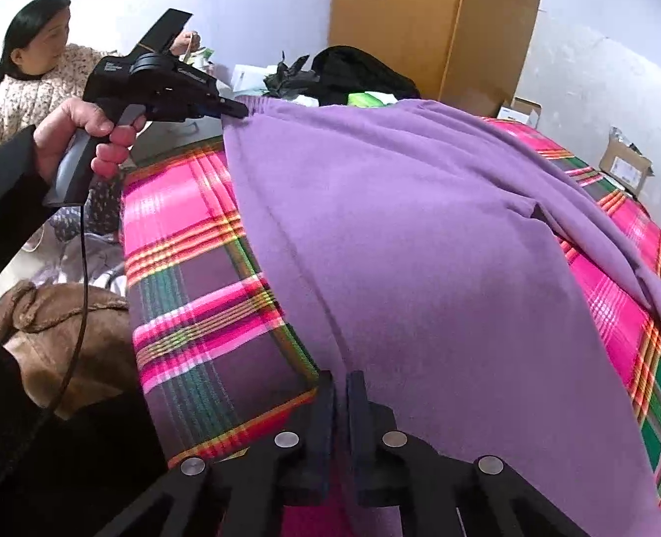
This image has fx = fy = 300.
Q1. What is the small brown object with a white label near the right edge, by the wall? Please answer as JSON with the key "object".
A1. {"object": "cardboard box"}

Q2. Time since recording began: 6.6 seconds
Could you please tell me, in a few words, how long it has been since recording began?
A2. 6.6 seconds

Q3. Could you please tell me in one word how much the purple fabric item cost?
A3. Unknown

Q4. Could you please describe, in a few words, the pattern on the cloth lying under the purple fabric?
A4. Multicoloured plaid

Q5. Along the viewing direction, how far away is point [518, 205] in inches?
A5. Around 8.9 inches.

